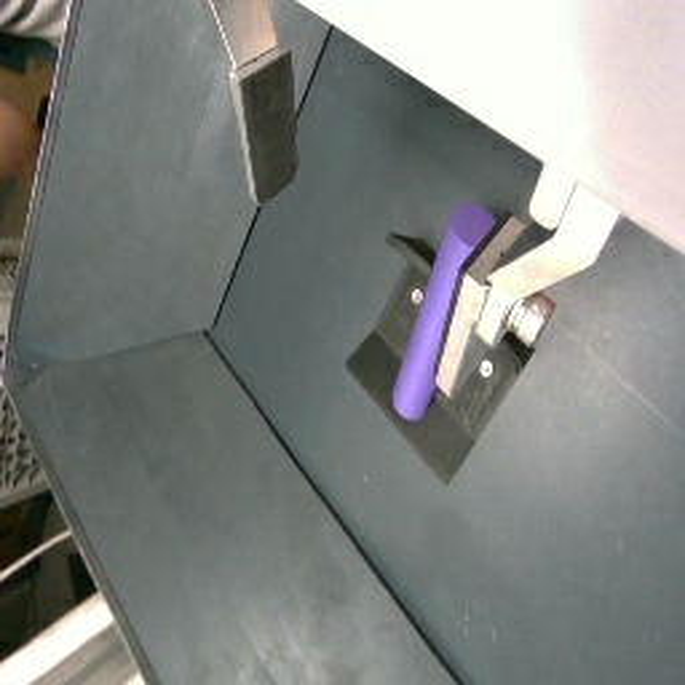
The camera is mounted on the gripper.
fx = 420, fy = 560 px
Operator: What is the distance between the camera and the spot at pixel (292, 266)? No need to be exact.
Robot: 45cm.
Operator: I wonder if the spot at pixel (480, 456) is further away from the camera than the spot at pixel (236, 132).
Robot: no
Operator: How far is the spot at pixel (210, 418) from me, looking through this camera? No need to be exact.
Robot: Approximately 48cm.
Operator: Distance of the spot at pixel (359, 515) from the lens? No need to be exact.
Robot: Estimated at 44cm.
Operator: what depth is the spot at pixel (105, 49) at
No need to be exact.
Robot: Estimated at 39cm.
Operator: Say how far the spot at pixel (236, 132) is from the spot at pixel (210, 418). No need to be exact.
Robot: It comes to 24cm.
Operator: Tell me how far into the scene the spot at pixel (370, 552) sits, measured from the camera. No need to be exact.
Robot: It's about 43cm away.
